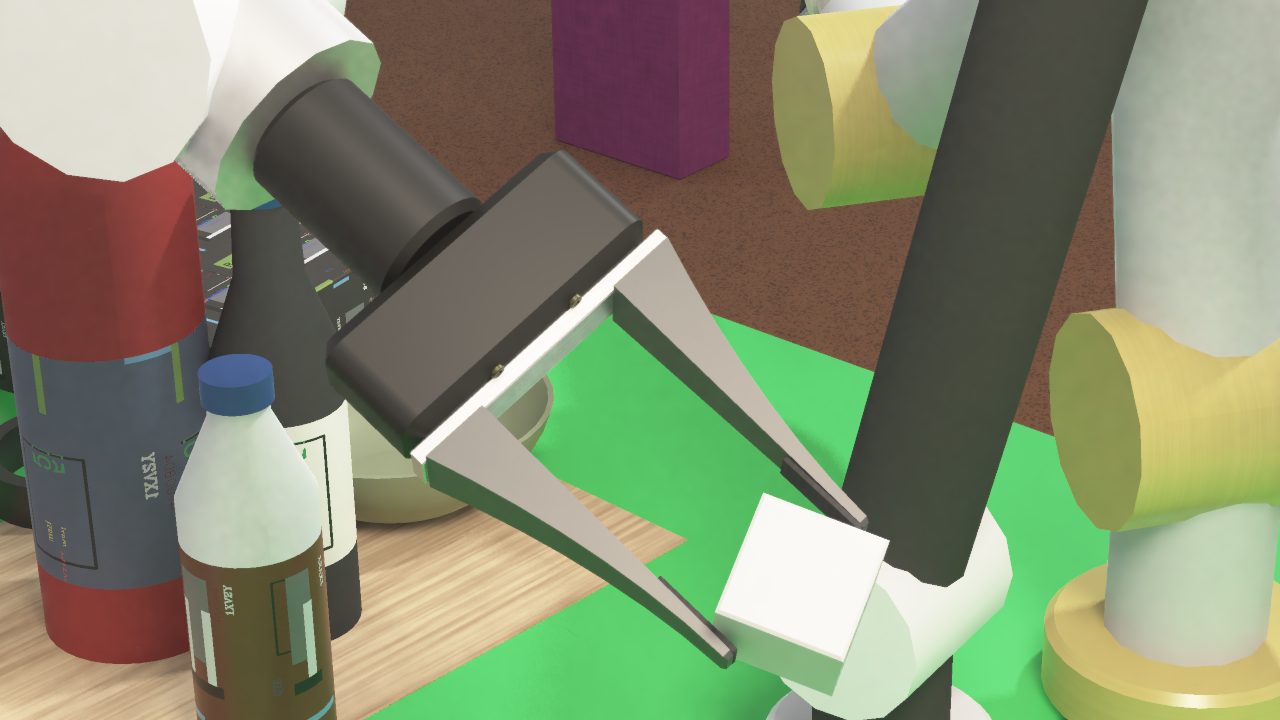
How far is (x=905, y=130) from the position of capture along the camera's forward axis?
1.26m

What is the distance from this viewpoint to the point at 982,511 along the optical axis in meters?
1.05

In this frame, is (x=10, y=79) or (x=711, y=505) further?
(x=711, y=505)

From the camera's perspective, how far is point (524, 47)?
4311mm

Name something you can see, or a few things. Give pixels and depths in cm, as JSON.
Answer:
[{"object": "cube", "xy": [798, 593], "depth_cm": 81.1}]

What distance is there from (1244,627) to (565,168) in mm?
443

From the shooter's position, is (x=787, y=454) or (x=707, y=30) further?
(x=707, y=30)

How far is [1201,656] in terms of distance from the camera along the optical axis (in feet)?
3.81

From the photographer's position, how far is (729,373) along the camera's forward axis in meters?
0.85

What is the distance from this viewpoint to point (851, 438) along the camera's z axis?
1423 mm

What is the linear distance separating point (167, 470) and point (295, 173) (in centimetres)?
37.0

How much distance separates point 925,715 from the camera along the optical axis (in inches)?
43.12

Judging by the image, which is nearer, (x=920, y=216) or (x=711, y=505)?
(x=920, y=216)

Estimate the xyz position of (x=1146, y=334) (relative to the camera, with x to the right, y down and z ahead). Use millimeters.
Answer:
(207, -10, 1106)

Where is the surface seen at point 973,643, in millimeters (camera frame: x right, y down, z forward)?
(153, 130, 1245)

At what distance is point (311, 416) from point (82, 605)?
14.1 cm

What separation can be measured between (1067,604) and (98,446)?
435 millimetres

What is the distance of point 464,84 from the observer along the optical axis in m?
4.17
